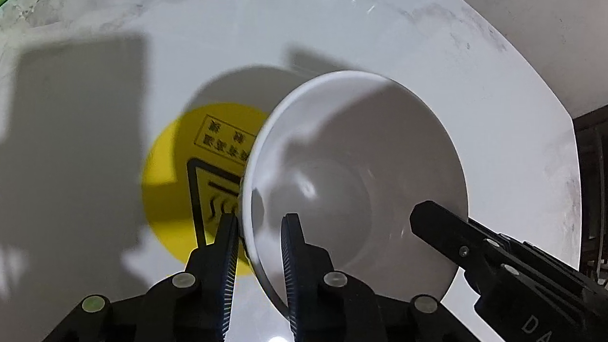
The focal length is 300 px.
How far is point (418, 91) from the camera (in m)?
0.223
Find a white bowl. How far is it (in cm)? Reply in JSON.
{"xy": [352, 150], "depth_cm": 16.0}
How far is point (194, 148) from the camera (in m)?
0.162
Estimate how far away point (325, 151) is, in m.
0.159
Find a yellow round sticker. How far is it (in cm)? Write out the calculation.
Position in the image: (195, 161)
Endpoints: (170, 252), (217, 103)
Span in pixels = sqrt((217 - 170)**2 + (252 - 103)**2) = 156 px
Physical span ~ 8.7 cm
Distance from the camera = focal length * physical span / span in pixels = 300 * 8.7 / 156 = 16.7 cm
